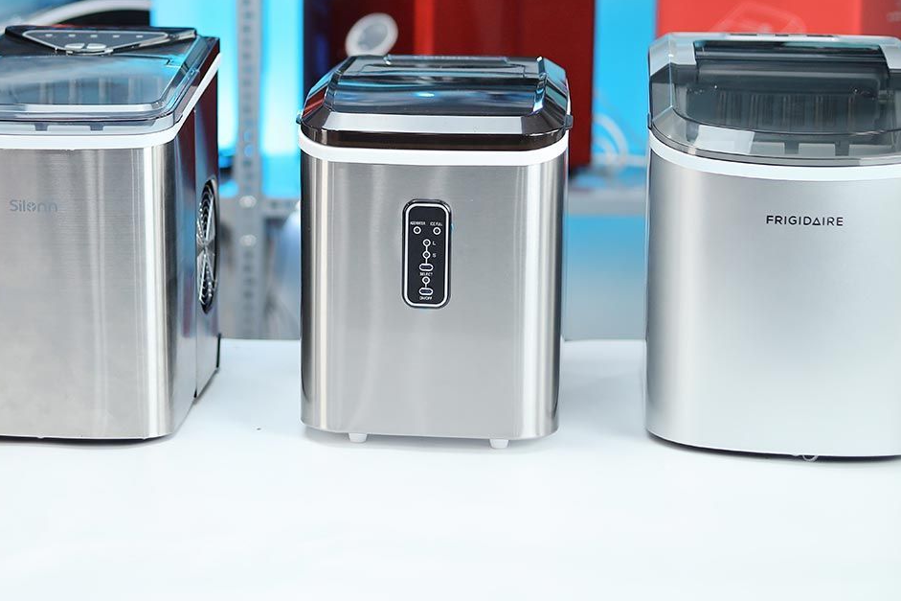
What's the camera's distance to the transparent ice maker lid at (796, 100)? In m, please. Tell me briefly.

The transparent ice maker lid at (796, 100) sits about 1.89 m away.

